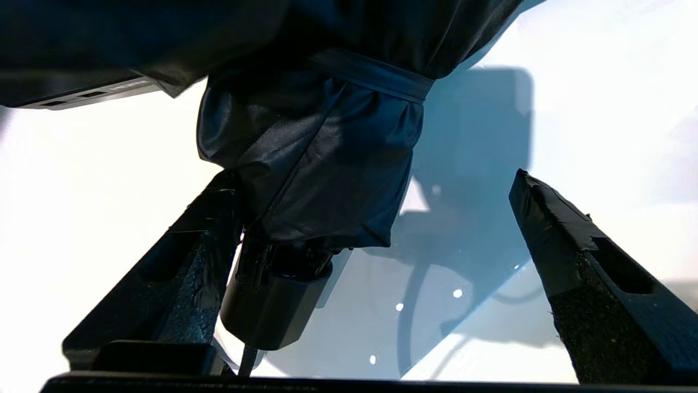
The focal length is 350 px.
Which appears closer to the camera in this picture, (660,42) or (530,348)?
(660,42)

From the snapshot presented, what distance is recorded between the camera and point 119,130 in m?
0.180

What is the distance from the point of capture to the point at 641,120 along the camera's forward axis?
23.4 centimetres

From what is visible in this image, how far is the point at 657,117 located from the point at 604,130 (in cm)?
3.2

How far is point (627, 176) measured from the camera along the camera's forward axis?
0.243 metres

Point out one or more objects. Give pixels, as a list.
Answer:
- umbrella [311,163]

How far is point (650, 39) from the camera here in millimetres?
223

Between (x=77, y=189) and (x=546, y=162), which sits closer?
(x=77, y=189)

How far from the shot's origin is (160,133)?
176 mm

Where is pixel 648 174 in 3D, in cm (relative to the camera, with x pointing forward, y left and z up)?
(24.0, -20.7, 1.6)

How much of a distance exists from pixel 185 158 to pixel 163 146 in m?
0.014

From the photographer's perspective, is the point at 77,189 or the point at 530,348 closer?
the point at 77,189

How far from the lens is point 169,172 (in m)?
0.179

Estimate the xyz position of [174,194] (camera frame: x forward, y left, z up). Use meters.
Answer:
(0.181, 0.091, 0.001)

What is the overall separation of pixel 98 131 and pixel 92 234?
59 millimetres

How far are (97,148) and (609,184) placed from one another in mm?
325

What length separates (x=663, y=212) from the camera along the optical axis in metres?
0.244

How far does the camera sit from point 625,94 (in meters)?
0.232
